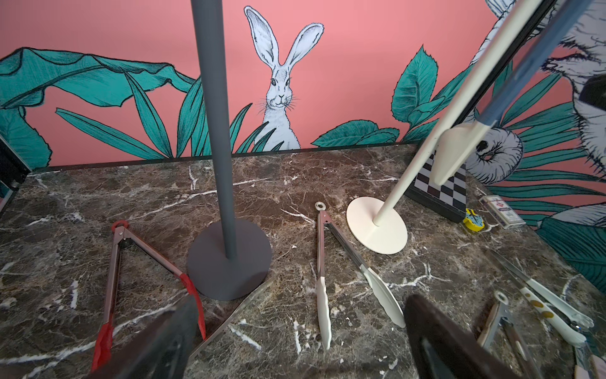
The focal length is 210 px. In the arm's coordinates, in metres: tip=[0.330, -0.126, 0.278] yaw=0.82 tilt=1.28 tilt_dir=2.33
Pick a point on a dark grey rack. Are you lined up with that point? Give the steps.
Dark grey rack: at (219, 131)
Spot straight below the gripper: below the picture
Error right in the picture ≈ -0.068 m
Error up in the picture ≈ 0.133 m
Picture right, in the arm's axes = (cos(yaw), sin(yaw)) = (cos(0.82), sin(0.82)) = (0.682, 0.731)
Picture up, in the arm's axes = (-sin(yaw), cos(yaw)) = (-0.731, 0.682)
Move = error right × picture right + error up × picture up = -0.068 × (0.682, 0.731) + 0.133 × (-0.731, 0.682) = (-0.144, 0.041) m
Goal = tip + move = (0.330, -0.126) + (-0.144, 0.041) = (0.186, -0.085) m
Distance to move = √((-0.144)² + 0.041²) = 0.150 m
Lined up (within 0.02 m)? 0.150 ≥ 0.02, so no
